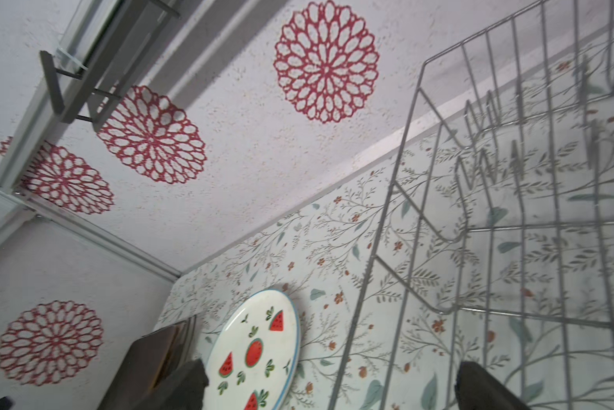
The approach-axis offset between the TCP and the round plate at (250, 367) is 21.0 cm.
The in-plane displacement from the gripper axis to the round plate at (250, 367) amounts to 12.4 cm left and 27.6 cm down.
